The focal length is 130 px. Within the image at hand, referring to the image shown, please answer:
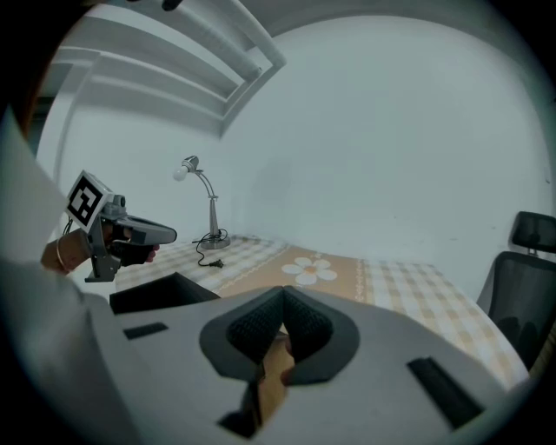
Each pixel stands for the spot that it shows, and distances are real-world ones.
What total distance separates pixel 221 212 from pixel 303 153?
26.06 inches

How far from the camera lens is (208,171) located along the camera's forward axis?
2.570 feet

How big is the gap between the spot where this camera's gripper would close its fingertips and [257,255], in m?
0.44

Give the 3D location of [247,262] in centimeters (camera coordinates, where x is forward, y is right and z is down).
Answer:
(45.9, -13.1, 14.9)

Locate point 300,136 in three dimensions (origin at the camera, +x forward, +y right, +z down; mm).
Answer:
(546, 82, -403)

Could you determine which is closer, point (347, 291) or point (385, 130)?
point (347, 291)

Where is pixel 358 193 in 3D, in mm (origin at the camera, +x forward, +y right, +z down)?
(465, 297, -111)

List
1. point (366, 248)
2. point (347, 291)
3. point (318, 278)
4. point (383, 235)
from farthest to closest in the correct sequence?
point (366, 248), point (383, 235), point (318, 278), point (347, 291)

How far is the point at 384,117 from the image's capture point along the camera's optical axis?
0.36 metres

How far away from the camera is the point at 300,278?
0.36 meters

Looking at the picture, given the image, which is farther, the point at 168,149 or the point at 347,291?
the point at 168,149

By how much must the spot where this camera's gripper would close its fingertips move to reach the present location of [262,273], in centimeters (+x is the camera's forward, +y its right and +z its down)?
(28.0, -5.5, 10.8)

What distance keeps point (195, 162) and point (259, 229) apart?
0.46m

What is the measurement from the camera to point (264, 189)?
0.67 metres

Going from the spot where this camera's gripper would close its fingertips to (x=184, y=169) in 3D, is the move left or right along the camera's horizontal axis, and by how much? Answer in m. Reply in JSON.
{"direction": "left", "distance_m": 0.349}

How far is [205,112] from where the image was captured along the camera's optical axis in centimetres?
67.3

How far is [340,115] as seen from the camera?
447 mm

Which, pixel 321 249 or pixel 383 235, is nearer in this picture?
pixel 383 235

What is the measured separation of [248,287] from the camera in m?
0.31

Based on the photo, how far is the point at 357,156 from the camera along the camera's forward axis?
17.58 inches

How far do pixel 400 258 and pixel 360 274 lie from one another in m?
0.23

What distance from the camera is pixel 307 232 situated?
1.927 feet

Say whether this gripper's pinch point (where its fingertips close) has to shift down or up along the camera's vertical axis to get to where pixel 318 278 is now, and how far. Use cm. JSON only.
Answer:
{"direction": "down", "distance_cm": 11.3}

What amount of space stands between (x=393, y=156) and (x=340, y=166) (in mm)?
213

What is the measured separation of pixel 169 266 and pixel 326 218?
63.8cm

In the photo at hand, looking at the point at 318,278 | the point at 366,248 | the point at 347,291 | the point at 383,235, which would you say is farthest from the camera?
the point at 366,248

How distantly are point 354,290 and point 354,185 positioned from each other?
0.38m
